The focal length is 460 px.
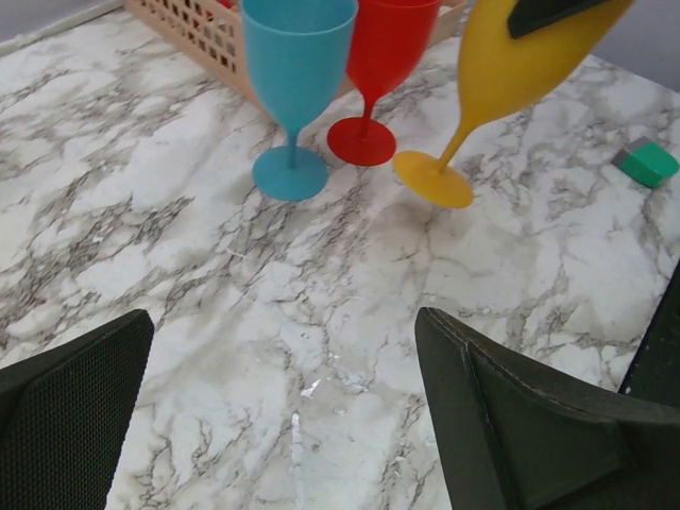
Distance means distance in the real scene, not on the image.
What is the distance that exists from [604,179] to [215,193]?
0.408m

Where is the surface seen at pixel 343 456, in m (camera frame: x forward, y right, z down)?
(0.310, 0.002, 0.136)

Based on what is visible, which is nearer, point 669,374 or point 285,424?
point 285,424

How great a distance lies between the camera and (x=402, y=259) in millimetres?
412

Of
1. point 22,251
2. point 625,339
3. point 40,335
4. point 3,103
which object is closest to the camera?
point 40,335

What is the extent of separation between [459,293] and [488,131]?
228 mm

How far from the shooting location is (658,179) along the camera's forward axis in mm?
498

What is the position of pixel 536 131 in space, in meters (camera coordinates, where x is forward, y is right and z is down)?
(0.544, 0.223, -0.141)

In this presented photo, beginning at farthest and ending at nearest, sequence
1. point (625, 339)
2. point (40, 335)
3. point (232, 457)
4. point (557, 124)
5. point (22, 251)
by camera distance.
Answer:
1. point (557, 124)
2. point (625, 339)
3. point (22, 251)
4. point (40, 335)
5. point (232, 457)

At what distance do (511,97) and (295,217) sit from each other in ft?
0.662

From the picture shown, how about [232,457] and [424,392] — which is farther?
[424,392]

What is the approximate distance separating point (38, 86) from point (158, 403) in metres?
0.398

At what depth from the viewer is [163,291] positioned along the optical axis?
0.362 m

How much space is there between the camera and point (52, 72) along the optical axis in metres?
0.502

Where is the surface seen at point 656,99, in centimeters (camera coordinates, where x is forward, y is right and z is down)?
(61.3, 39.9, -19.7)

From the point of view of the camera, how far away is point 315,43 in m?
0.307

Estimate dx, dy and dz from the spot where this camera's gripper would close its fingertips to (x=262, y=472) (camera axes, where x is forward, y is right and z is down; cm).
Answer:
(14.9, -3.2, 12.2)

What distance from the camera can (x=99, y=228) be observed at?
388mm

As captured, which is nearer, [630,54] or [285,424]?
[285,424]

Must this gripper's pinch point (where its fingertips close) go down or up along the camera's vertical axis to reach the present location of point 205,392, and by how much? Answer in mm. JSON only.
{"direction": "down", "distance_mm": 78}

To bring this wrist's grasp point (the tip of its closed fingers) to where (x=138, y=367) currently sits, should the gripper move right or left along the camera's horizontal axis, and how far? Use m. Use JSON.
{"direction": "left", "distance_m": 0.041}

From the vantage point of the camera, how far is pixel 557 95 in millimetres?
591

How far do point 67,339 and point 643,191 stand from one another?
567 mm

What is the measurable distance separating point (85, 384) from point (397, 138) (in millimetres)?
453

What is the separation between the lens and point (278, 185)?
44.0 cm

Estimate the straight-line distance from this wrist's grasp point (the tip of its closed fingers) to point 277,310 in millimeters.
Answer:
222

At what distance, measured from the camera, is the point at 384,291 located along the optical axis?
0.391m
